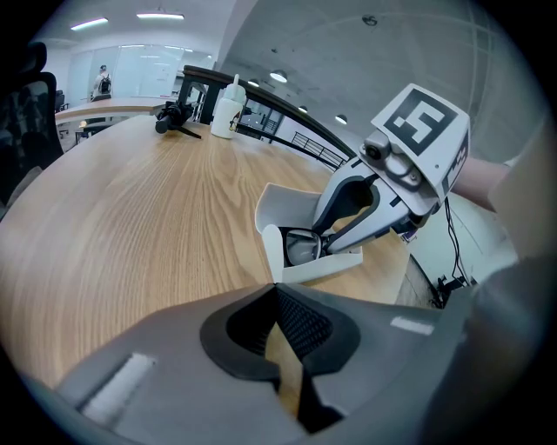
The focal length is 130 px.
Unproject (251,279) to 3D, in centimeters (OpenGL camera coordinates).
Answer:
(-2.1, -5.6, -11.1)

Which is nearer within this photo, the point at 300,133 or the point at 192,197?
the point at 192,197

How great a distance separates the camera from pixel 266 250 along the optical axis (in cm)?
14.1

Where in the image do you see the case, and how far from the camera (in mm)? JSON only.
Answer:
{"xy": [287, 201], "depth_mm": 161}

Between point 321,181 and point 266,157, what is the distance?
0.248 m

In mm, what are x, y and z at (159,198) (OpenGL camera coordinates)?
(-135, 23, -124)

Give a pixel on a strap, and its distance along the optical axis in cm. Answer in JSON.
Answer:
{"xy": [173, 115], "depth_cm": 26.2}

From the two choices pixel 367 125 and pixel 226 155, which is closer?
pixel 226 155

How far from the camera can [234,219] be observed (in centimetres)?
15.5

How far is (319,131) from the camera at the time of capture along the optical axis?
33.89 inches

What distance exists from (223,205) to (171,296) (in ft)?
0.390

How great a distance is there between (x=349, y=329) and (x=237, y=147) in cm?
45.9

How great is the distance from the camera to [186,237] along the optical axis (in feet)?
0.364

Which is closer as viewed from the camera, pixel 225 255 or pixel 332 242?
pixel 225 255

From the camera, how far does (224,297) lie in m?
0.075

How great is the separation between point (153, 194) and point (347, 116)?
6432 millimetres

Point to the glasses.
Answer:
[302,249]

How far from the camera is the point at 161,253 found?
0.292 feet

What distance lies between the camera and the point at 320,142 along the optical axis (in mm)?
5703

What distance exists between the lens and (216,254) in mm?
114

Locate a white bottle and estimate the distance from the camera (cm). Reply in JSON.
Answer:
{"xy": [228, 109], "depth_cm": 33.7}
